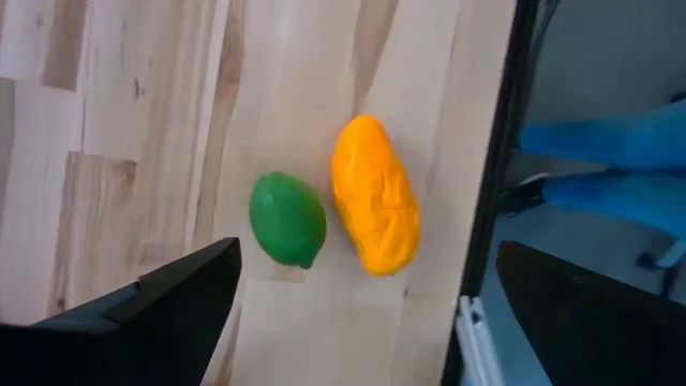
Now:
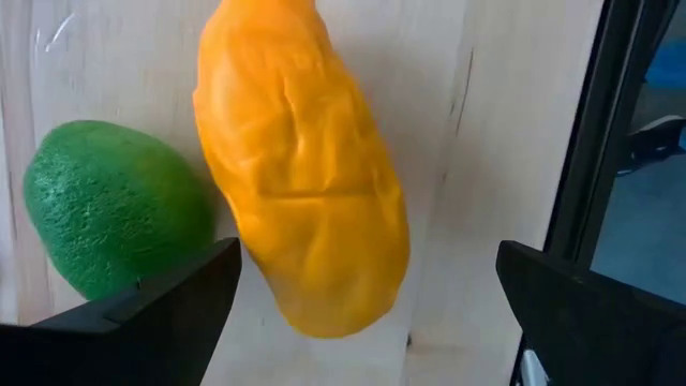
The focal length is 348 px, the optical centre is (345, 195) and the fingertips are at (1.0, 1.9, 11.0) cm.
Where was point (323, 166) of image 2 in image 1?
[394, 197]
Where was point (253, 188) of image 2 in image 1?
[368, 204]
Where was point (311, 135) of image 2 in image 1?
[390, 184]
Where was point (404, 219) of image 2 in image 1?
[420, 221]
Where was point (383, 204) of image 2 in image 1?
[417, 215]
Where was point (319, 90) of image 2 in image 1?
[393, 168]
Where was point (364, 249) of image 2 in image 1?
[411, 232]
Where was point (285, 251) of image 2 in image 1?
[376, 231]
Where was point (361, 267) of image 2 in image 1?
[405, 239]
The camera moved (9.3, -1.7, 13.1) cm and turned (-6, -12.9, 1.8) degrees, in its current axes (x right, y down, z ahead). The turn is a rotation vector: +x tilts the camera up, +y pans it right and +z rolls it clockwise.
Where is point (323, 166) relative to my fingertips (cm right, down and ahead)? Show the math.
Match in image 1: (394, 197)
Lens distortion: small
With the camera's turn undone = (394, 197) rotated by (6, 12.9, -1.8) degrees = (478, 156)
Parallax in x = 478 − 323 = 155 px
Pixels from centre = 478 − 345 = 133 px
Depth = (focal length × move right − pixels from centre × move ahead) / parallax = (348 × 9.3 − 133 × 13.1) / 155 = (3236.4 − 1742.3) / 155 = 1494.1 / 155 = 9.6 cm
Right of the camera = (x − centre x) × depth / focal length = (323 − 345) × 9.6 / 348 = -0.6 cm
Down from the camera = (y − centre y) × depth / focal length = (166 − 195) × 9.6 / 348 = -0.8 cm
From the fingertips = (right, down, depth) − fingertips = (-0.6, -0.8, 9.6) − (1.0, 1.9, 11.0) = (-1.6, -2.7, -1.4) cm
Is that point where the fingertips would close? no
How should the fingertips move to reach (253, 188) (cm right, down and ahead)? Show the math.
Match in image 1: (368, 204)
Lens distortion: small
With the camera's turn undone = (368, 204) rotated by (6, 12.9, -1.8) degrees = (449, 165)
Parallax in x = 449 − 253 = 196 px
Pixels from centre = 449 − 345 = 104 px
Depth = (focal length × move right − pixels from centre × move ahead) / parallax = (348 × 9.3 − 104 × 13.1) / 196 = (3236.4 − 1362.4) / 196 = 1874 / 196 = 9.6 cm
Right of the camera = (x − centre x) × depth / focal length = (253 − 345) × 9.6 / 348 = -2.5 cm
Down from the camera = (y − centre y) × depth / focal length = (188 − 195) × 9.6 / 348 = -0.2 cm
From the fingertips = (right, down, depth) − fingertips = (-2.5, -0.2, 9.6) − (1.0, 1.9, 11.0) = (-3.5, -2.1, -1.4) cm
Is that point where the fingertips would close? no
